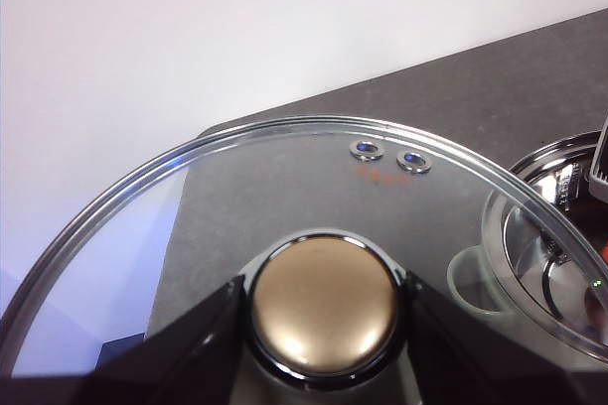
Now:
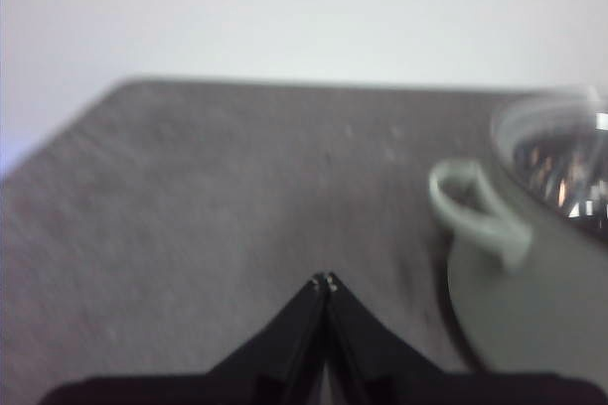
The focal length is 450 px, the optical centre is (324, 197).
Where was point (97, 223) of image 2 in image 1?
hidden
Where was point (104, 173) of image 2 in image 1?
[225, 248]
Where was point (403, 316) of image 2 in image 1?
hidden
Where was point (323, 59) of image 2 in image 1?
[349, 72]
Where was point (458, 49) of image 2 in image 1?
[467, 22]
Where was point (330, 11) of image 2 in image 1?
[342, 34]
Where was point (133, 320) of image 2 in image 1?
hidden
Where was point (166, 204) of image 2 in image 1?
hidden
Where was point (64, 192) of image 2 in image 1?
[207, 273]
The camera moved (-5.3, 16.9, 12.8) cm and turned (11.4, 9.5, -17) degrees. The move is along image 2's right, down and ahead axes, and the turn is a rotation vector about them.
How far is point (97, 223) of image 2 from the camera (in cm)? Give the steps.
In image 1: hidden, so can't triangulate
Depth: about 41.3 cm
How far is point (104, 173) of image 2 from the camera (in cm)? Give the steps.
In image 1: (225, 248)
Lens distortion: small
With the camera's turn undone = (225, 248) rotated by (-11.4, -9.5, 17) degrees = (113, 300)
Shift in y = 300 - 173 = 127 px
Pixels from centre = 300 - 197 = 103 px
Depth = (focal length * move down - pixels from centre * move ahead) / shift = (450 * 16.9 - 103 * 12.8) / 127 = (7605 - 1318.4) / 127 = 6286.6 / 127 = 49.5 cm
